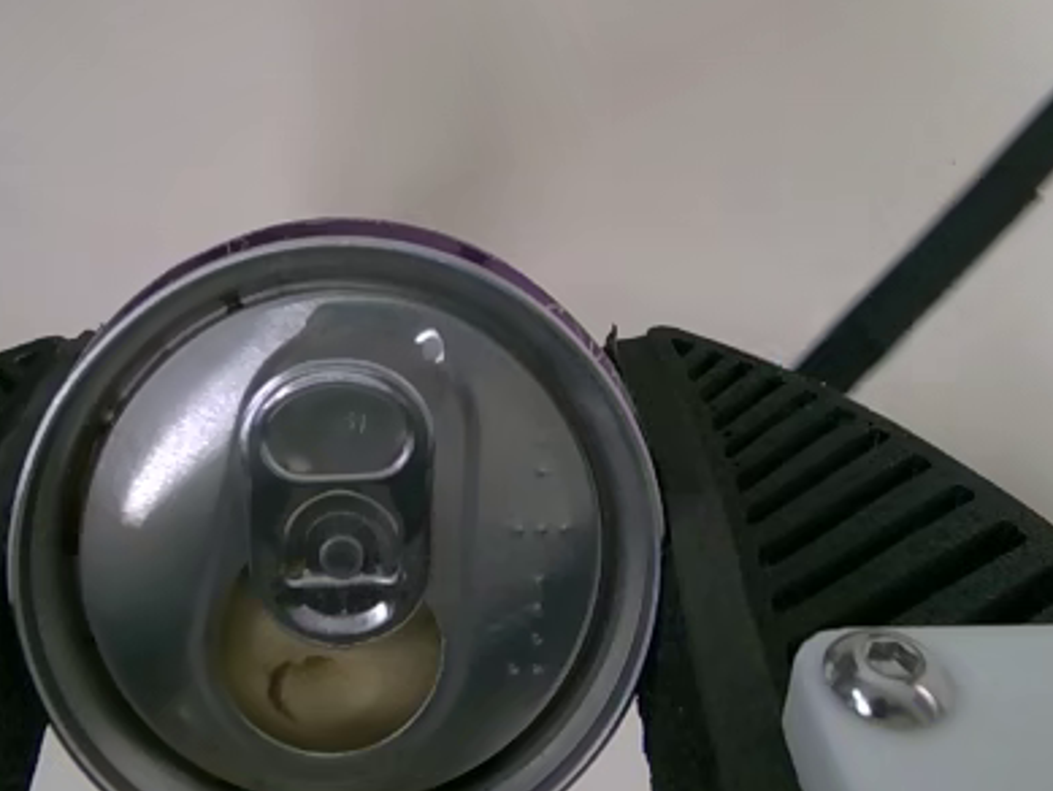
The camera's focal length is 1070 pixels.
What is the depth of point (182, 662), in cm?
8.8
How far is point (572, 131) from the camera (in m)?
0.32
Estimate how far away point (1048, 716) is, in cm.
6.2
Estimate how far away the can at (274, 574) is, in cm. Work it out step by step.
Physical size ≈ 5.3 cm
Edges: (29, 661), (641, 445)
Apparent size = √((641 − 29)² + (661 − 445)²) = 649 px
Depth = focal length × physical size ÷ apparent size = 1070 × 5.3 ÷ 649 = 8.7 cm
